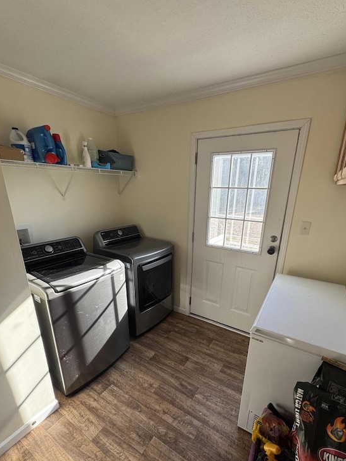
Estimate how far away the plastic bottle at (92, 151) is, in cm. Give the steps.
Edges: (89, 137), (96, 161)
True size ~ 25.2 cm
Size in pixels = sqrt((96 - 89)**2 + (161 - 137)**2) = 25 px
Focal length ~ 210 px
Distance = focal length * true size / size in pixels = 210 * 25.2 / 25 = 211.7 cm
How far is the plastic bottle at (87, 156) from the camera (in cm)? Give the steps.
Edges: (84, 141), (87, 168)
True size ~ 26.0 cm
Size in pixels = sqrt((87 - 84)**2 + (168 - 141)**2) = 27 px
Distance = focal length * true size / size in pixels = 210 * 26.0 / 27 = 202.2 cm
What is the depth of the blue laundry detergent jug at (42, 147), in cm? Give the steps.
Edges: (36, 126), (48, 163)
True size ~ 31.0 cm
Size in pixels = sqrt((48 - 36)**2 + (163 - 126)**2) = 39 px
Distance = focal length * true size / size in pixels = 210 * 31.0 / 39 = 166.9 cm
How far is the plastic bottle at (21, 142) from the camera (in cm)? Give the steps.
Edges: (9, 135), (33, 161)
True size ~ 27.1 cm
Size in pixels = sqrt((33 - 9)**2 + (161 - 135)**2) = 35 px
Distance = focal length * true size / size in pixels = 210 * 27.1 / 35 = 162.6 cm
